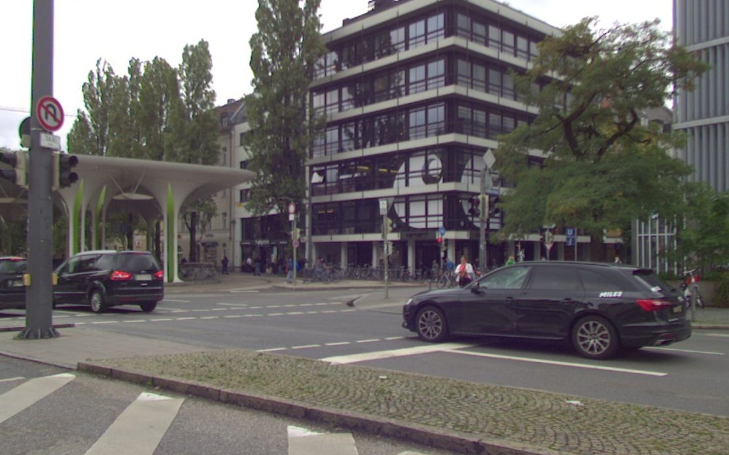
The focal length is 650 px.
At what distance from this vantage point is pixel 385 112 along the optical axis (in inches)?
2178

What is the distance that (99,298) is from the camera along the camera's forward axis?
17446mm

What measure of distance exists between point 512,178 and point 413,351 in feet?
54.1

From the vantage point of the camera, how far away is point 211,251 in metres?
77.3

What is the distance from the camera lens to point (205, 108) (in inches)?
2784

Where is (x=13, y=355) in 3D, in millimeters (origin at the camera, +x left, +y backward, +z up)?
(4953, -8889, -1753)

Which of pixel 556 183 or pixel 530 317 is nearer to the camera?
pixel 530 317

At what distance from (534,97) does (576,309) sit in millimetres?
13821

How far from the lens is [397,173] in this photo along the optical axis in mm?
54357

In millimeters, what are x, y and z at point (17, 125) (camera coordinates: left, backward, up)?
(5820, -10666, 1663)

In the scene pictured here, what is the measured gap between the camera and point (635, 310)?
9.39m

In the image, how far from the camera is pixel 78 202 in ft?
123

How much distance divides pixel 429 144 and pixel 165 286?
118 ft

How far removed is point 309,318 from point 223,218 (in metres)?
60.3

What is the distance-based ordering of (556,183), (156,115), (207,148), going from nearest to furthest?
1. (556,183)
2. (207,148)
3. (156,115)

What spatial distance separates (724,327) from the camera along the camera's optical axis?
9093 mm

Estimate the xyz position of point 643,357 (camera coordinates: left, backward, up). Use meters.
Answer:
(-3.86, -9.29, -1.76)

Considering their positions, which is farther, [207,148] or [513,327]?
[207,148]

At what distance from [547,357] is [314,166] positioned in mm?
51883

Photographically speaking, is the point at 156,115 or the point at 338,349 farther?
the point at 156,115

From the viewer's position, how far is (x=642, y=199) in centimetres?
2089

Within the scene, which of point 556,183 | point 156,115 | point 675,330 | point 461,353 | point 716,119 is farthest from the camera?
point 156,115

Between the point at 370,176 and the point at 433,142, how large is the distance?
12.6 metres
